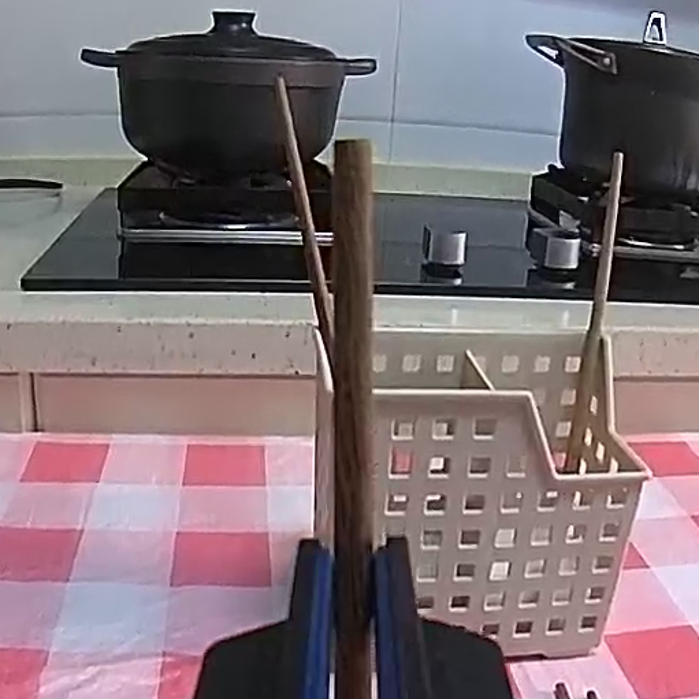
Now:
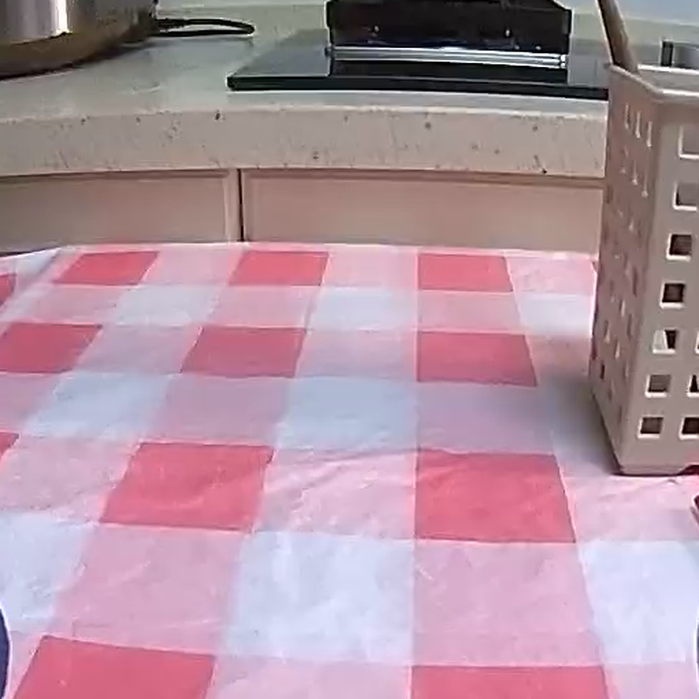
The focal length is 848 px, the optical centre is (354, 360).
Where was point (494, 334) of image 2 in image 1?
[241, 533]
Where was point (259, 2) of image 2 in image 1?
[69, 155]
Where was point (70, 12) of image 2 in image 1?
out of view
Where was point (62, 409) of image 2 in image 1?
out of view
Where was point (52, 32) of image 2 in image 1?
out of view
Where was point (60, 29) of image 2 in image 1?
out of view
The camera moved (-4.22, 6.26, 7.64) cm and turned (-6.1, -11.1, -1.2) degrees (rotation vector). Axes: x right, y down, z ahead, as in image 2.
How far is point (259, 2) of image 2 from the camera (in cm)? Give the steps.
In image 1: (69, 155)
Lens distortion: too large to triangulate
Estimated depth ≈ 102.7 cm
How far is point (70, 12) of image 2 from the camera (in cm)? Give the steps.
In image 1: out of view, so can't triangulate
Estimated depth ≈ 72.1 cm
